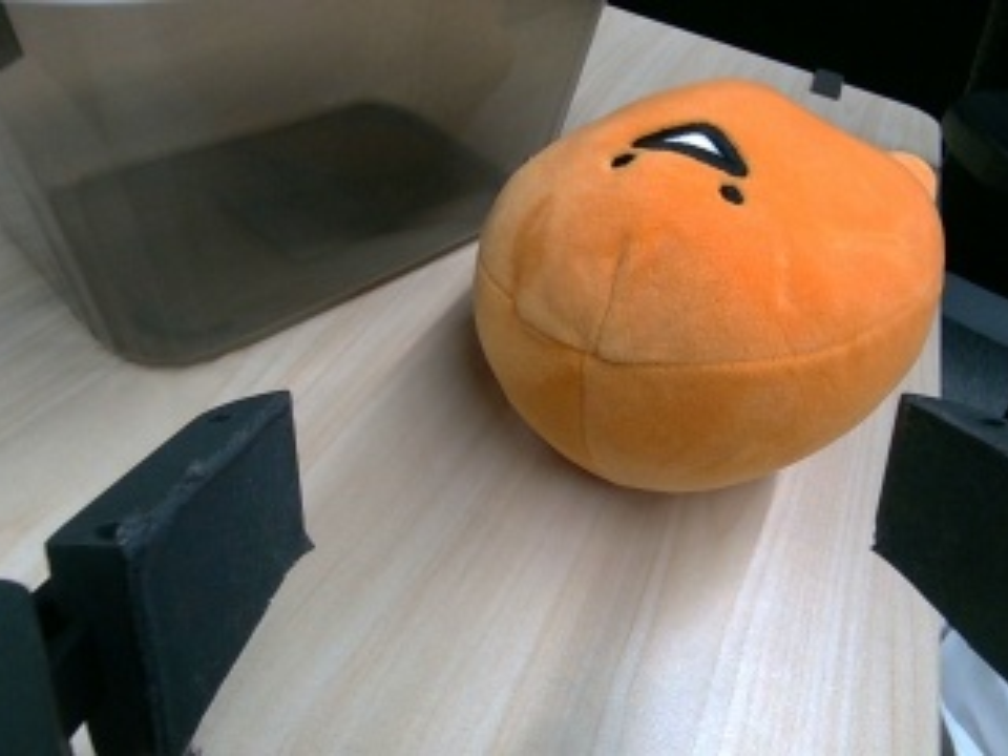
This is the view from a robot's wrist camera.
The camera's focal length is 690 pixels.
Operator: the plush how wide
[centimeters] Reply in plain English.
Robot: About 10.9 cm.
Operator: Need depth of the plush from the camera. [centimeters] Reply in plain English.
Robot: About 14.6 cm from the camera.
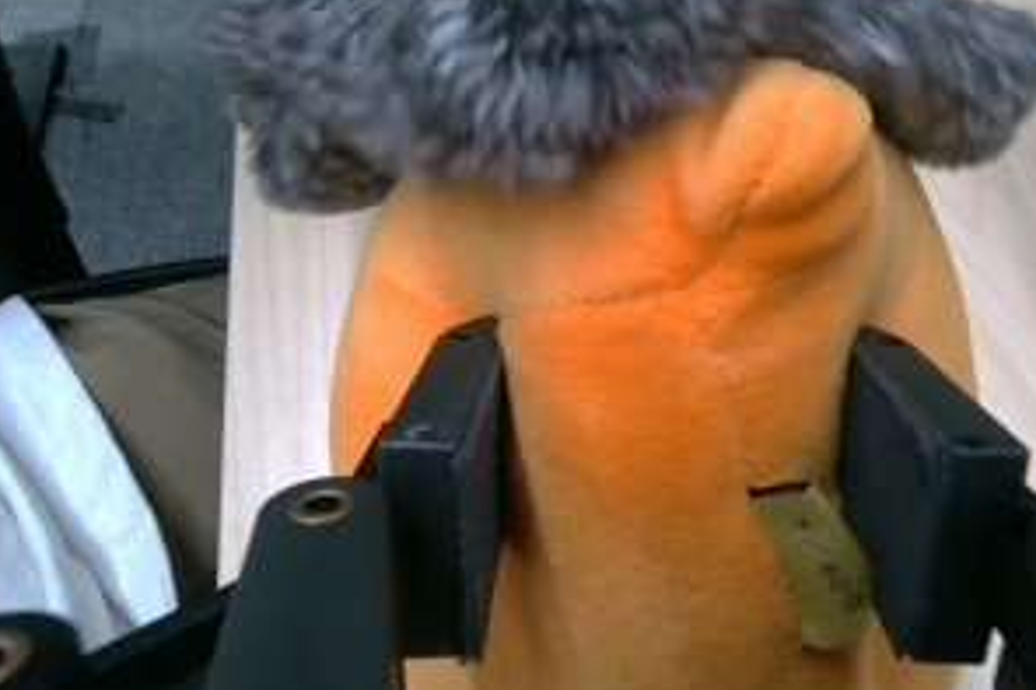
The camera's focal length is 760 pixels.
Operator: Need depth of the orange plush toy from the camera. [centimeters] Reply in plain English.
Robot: About 9.4 cm from the camera.
